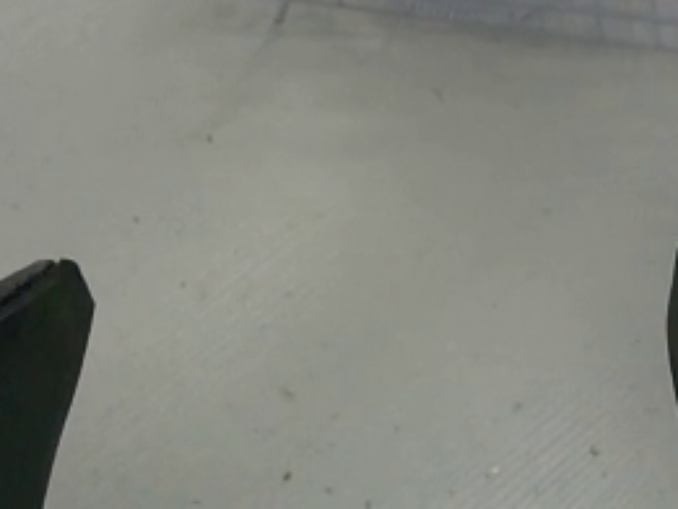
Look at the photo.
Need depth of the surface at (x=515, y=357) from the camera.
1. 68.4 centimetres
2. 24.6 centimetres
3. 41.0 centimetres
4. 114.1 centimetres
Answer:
3
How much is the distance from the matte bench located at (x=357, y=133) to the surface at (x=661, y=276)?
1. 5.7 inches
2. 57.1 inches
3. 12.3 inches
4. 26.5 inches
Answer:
1
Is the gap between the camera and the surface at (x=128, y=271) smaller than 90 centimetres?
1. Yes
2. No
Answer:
1
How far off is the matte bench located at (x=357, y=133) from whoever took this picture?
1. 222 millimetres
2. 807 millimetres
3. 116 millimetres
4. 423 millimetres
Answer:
4
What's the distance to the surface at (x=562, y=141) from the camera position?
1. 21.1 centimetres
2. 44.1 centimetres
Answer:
2
